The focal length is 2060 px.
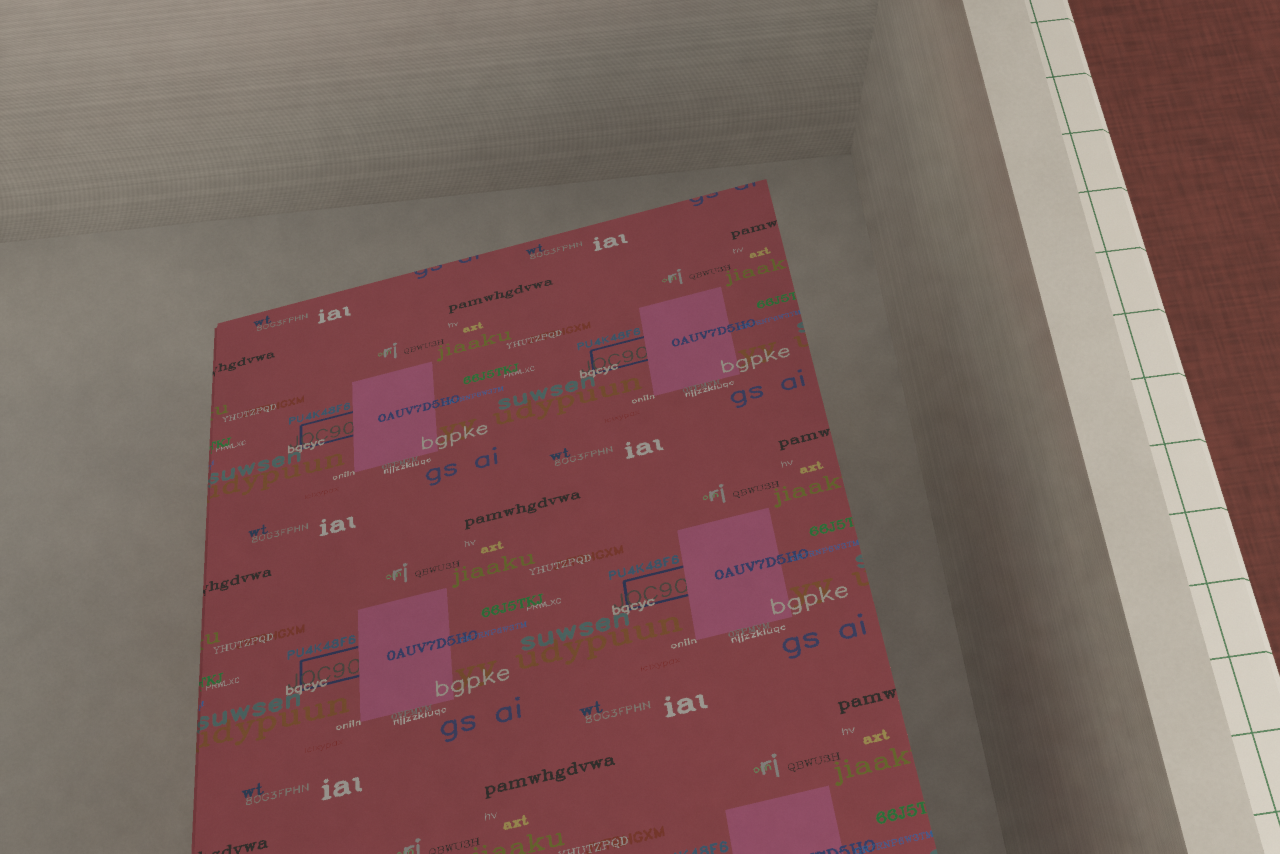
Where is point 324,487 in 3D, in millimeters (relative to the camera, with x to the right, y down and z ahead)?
(-60, 12, 396)

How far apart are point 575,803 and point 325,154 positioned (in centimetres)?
20.6

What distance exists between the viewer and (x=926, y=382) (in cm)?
45.8

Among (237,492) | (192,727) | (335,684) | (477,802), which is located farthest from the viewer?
(192,727)

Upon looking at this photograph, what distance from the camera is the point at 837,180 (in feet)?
1.68

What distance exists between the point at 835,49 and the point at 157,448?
0.593ft

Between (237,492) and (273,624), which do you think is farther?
(237,492)

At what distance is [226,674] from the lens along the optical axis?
0.37 metres

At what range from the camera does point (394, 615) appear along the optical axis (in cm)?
36.9

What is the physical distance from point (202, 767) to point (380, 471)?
0.07 metres

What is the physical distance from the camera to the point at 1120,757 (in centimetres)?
34.3

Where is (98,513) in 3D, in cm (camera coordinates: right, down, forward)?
(-12.2, 2.0, 46.6)

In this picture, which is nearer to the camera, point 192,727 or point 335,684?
point 335,684

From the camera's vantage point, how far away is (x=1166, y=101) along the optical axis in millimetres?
1672

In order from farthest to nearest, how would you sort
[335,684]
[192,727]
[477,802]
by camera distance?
[192,727] → [335,684] → [477,802]

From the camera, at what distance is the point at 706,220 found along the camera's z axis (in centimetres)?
42.2

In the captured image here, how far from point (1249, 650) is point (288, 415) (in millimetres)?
217

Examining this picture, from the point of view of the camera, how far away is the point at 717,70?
477 millimetres

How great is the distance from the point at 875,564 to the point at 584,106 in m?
0.13

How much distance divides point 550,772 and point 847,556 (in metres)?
0.06

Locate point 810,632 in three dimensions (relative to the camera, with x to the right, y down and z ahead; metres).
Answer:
(0.028, 0.034, 0.345)

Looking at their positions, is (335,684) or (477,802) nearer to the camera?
(477,802)

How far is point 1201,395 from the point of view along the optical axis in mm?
1546
